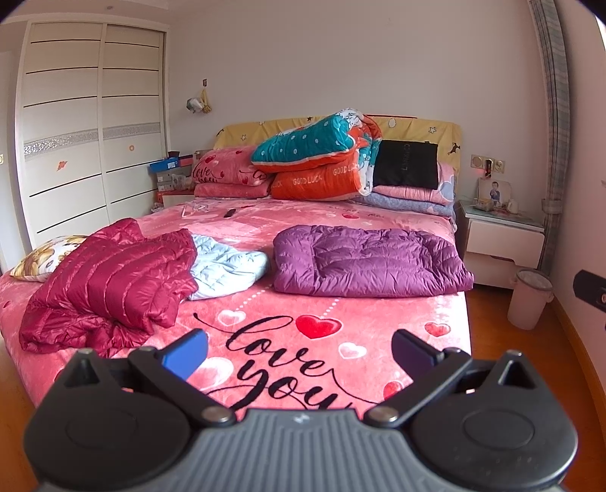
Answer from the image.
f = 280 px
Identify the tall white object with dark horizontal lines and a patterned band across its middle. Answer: It is a wardrobe with white door panels.
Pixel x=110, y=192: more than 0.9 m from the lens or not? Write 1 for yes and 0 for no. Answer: 1
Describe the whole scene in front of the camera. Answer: A bed with a pink heart-patterned cover fills most of a bedroom, with puffy and folded clothing laid across it and a pile of colourful bedding by the headboard. A white wardrobe stands on the left, and a bedside table and a small waste bin sit on the right. Black gripper parts are visible along the bottom edge.
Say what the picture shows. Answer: The picture shows a bedroom with clothes and stacked bedding on a large pink bed, seen from behind a black gripper.
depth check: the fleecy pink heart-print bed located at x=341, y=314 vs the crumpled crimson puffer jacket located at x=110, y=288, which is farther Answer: The fleecy pink heart-print bed.
